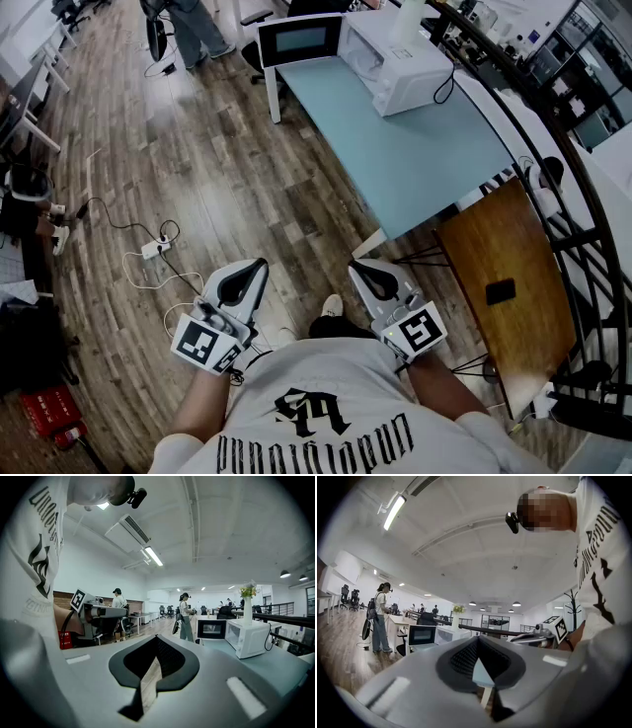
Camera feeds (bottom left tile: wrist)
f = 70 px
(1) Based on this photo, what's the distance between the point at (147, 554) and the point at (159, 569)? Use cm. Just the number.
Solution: 158.4
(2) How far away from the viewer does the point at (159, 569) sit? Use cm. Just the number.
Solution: 406.0
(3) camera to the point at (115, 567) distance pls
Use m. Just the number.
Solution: 2.548
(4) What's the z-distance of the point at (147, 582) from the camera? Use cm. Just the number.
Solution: 446.1
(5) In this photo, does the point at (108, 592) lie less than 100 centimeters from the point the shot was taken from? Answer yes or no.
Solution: no
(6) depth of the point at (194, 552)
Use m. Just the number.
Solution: 2.623
